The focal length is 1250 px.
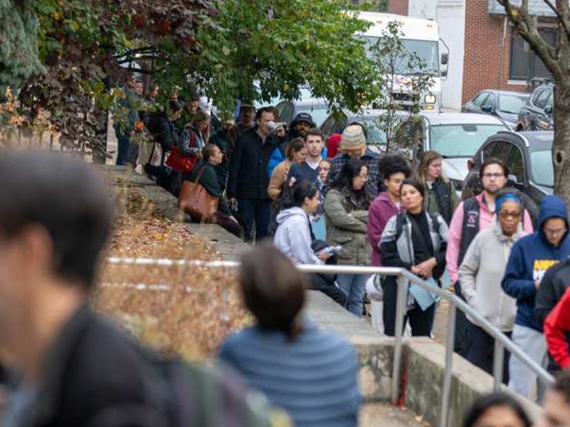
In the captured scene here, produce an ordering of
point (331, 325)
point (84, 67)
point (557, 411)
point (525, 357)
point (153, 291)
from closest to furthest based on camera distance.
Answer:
point (557, 411) → point (525, 357) → point (153, 291) → point (331, 325) → point (84, 67)

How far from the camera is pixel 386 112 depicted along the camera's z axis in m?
19.0

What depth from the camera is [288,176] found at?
1236 centimetres

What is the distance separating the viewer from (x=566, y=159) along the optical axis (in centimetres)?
1435

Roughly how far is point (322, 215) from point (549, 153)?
20.0ft

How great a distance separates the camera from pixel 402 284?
26.6ft

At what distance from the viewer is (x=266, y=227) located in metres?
15.4

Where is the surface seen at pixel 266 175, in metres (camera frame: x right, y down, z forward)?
(-0.23, -0.47, 15.17)

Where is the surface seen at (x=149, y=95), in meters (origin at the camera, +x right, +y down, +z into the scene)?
(-1.90, -1.66, 17.64)

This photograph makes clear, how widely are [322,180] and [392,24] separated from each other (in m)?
7.01

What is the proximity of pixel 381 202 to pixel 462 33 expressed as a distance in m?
40.2

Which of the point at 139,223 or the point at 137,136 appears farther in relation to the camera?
the point at 137,136

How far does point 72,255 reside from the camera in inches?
76.1

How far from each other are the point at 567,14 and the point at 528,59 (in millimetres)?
34788

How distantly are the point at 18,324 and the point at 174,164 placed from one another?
1489 cm

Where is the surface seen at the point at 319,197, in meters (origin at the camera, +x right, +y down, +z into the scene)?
(0.29, -0.13, 10.46)

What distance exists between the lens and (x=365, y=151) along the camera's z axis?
13503mm

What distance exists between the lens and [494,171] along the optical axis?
909 centimetres

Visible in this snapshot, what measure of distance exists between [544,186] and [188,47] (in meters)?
4.74

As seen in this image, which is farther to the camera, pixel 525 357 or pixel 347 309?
pixel 347 309

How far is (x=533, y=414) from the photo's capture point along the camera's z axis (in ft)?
20.8

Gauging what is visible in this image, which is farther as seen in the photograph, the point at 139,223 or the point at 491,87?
the point at 491,87

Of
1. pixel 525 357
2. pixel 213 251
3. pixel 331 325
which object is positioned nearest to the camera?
pixel 525 357
